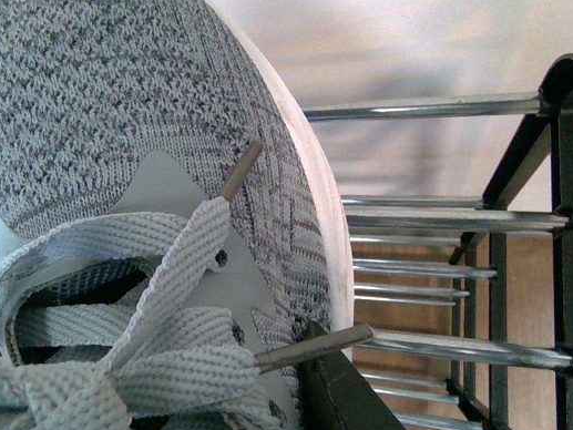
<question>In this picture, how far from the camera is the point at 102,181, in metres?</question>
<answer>around 0.088 m</answer>
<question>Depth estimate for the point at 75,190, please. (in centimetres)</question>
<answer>around 8.7 cm</answer>
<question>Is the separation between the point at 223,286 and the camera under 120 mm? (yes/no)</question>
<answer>yes</answer>
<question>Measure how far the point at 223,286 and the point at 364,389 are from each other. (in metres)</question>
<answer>around 0.030 m</answer>
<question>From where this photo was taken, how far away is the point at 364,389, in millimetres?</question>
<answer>around 74 mm</answer>
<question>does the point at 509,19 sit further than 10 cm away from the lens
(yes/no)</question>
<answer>yes</answer>
